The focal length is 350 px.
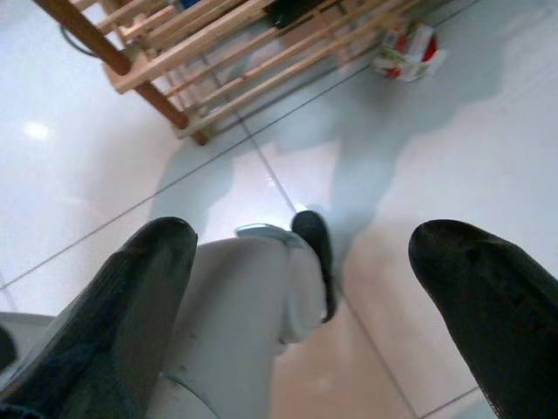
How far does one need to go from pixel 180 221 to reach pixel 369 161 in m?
0.576

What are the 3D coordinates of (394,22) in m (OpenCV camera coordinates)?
(0.207, -0.319, 0.595)

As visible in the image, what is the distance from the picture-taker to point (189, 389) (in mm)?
104

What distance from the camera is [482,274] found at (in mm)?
70

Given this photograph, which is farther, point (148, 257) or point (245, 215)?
point (245, 215)

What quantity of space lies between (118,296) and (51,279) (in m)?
0.777

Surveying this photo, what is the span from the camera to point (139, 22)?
350 mm

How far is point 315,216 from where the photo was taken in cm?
61.5

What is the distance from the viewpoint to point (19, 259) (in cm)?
71.8

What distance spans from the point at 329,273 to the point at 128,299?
55.9cm

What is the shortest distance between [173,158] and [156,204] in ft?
0.317

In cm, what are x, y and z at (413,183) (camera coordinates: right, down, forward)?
(24.6, -4.1, 61.5)

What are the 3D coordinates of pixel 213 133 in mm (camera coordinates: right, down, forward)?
(-120, -142, 677)

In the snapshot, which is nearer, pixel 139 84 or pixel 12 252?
pixel 139 84

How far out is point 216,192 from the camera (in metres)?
0.671

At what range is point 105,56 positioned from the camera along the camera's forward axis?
34.6 centimetres

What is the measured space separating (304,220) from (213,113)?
244 millimetres

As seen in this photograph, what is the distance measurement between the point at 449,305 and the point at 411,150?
58.4 centimetres

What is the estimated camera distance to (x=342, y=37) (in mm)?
608

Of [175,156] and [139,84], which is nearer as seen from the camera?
[139,84]

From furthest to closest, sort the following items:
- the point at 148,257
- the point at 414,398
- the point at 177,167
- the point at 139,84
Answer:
the point at 177,167
the point at 414,398
the point at 139,84
the point at 148,257

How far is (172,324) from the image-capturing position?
0.294ft

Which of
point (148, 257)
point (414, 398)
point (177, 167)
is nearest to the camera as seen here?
point (148, 257)
